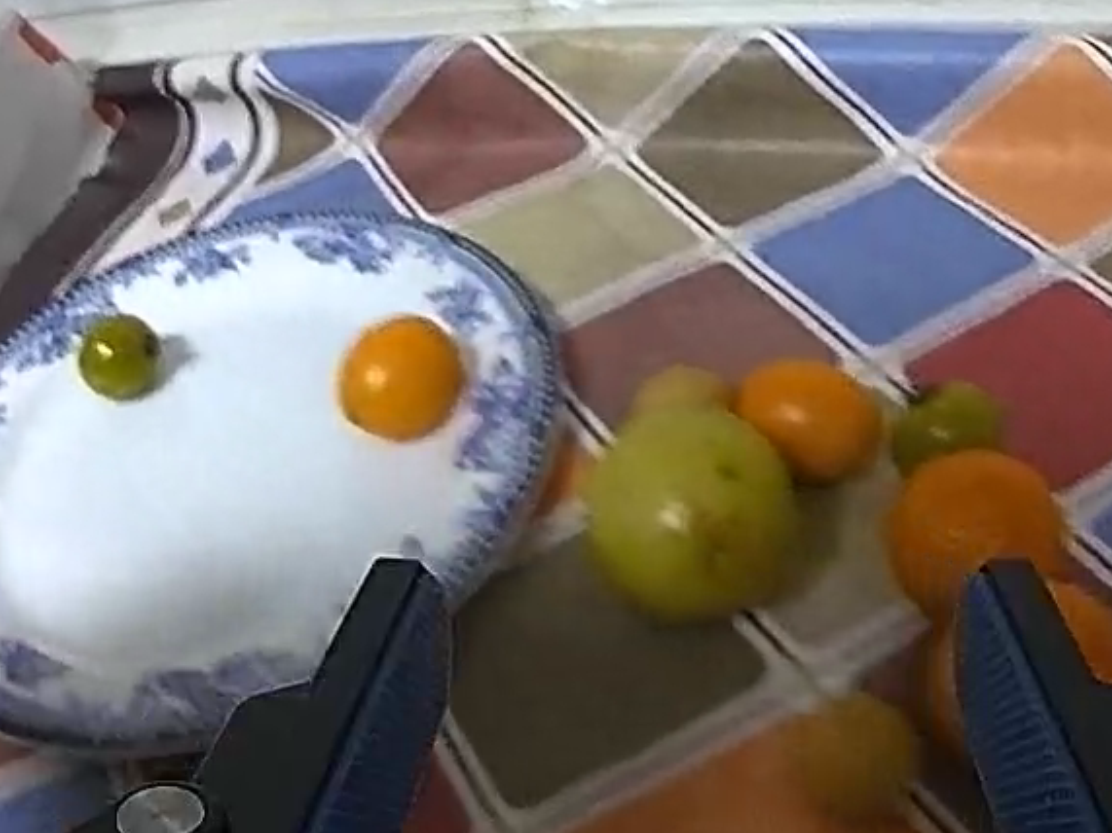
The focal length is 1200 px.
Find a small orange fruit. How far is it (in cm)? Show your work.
Position in the image: (396, 384)
Endpoints: (373, 433), (430, 320)
Apparent size = sqrt((430 - 373)**2 + (433 - 320)**2) = 127 px
Real size ~ 3.6 cm
Distance = focal length * real size / apparent size = 1200 * 3.6 / 127 = 34.0 cm
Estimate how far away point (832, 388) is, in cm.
30.4
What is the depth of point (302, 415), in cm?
35.2
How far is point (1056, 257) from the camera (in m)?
0.376
